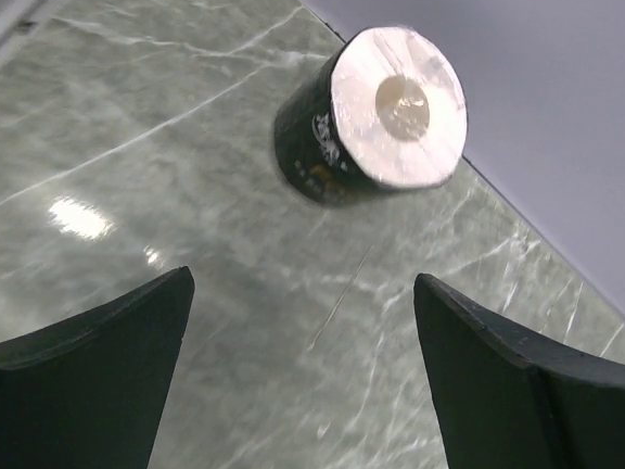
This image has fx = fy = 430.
Of pixel 417,366 and pixel 460,140, which lies nearer to the camera?
Answer: The nearer one is pixel 460,140.
Of pixel 403,401 and pixel 573,49, which lies nearer to the camera?
Answer: The nearer one is pixel 573,49.
Of pixel 426,71 and pixel 610,204, which lies nearer to the camera?
Answer: The nearer one is pixel 426,71.
How far off is pixel 35,88 from whoever took this picture in metres?
Answer: Maybe 0.263 m.
How far is pixel 610,204 away from pixel 460,140 in metres?
Answer: Estimated: 0.192 m.
